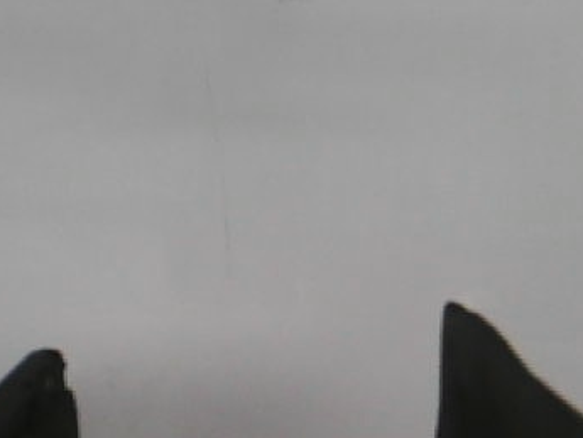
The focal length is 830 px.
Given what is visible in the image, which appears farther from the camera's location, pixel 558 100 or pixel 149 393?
pixel 149 393

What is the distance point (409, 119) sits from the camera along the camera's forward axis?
0.997ft

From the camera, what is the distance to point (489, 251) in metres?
0.332

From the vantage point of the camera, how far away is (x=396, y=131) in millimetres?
306

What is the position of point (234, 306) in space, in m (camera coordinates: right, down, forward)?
(-0.024, 0.036, 0.345)

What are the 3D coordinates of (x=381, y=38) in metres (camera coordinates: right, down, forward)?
(0.031, -0.063, 0.288)

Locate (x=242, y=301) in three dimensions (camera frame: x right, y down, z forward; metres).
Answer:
(-0.020, 0.034, 0.343)

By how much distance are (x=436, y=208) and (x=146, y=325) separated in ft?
0.423

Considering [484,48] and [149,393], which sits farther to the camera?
[149,393]

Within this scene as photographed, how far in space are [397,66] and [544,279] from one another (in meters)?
0.110

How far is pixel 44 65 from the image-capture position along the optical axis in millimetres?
291

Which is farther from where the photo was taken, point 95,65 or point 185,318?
point 185,318

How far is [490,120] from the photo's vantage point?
12.01 inches

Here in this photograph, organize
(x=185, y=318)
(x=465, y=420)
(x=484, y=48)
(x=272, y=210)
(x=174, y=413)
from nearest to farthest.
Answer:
(x=465, y=420) → (x=484, y=48) → (x=272, y=210) → (x=185, y=318) → (x=174, y=413)

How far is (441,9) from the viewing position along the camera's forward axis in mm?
284

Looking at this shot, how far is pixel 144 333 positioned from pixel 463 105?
16.1 centimetres

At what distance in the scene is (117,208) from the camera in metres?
0.320

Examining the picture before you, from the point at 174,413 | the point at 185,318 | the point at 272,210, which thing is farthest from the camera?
the point at 174,413

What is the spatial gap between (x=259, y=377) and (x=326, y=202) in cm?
9.1

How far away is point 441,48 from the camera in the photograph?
0.954 feet

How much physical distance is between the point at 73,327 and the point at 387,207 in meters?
0.140

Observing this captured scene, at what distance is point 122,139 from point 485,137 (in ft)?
0.439

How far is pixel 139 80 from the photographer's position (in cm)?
29.4
